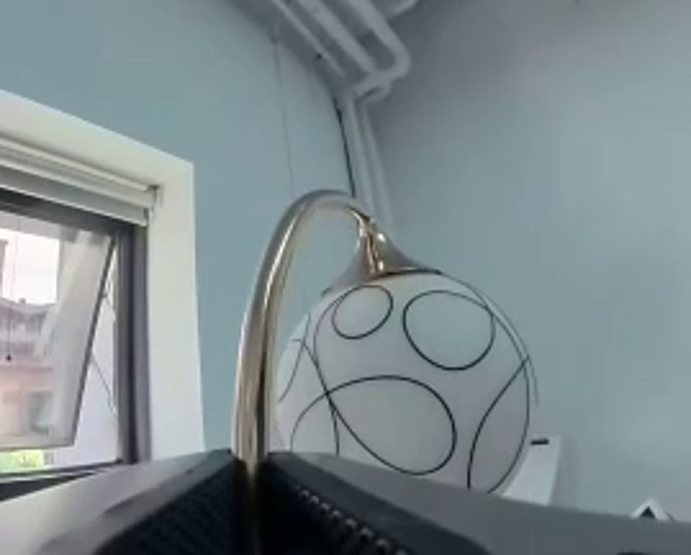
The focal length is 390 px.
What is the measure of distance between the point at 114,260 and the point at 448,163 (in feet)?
5.978

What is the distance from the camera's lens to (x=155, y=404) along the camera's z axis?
3.104ft

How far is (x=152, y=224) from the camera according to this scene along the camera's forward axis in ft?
3.502

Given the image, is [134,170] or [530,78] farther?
[530,78]

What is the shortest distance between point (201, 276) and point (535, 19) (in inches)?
96.95

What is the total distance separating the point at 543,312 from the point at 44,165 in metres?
2.101

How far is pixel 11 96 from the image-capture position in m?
0.559

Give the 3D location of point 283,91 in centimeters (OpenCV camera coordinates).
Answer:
(-25.8, -86.9, 167.4)

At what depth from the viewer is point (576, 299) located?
6.008 ft

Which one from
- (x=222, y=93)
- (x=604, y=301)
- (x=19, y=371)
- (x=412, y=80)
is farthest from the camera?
(x=412, y=80)

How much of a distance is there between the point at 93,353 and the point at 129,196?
531mm

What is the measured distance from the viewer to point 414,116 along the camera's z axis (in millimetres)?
2292

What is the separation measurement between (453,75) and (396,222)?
97.2 cm

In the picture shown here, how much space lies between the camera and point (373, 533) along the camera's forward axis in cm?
6.7

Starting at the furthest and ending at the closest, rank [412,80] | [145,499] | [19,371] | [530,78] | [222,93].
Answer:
[412,80], [530,78], [222,93], [19,371], [145,499]

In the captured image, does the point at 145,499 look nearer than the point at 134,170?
Yes

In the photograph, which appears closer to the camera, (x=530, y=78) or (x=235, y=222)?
(x=235, y=222)

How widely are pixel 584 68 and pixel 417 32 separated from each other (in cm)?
106.0

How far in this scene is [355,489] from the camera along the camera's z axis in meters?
0.084

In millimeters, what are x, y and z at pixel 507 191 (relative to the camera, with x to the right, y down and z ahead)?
(864, -444, 2031)

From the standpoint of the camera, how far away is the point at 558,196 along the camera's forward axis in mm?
1925

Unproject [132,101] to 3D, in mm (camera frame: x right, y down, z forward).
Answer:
(-544, -474, 856)

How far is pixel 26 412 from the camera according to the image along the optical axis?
0.906 metres
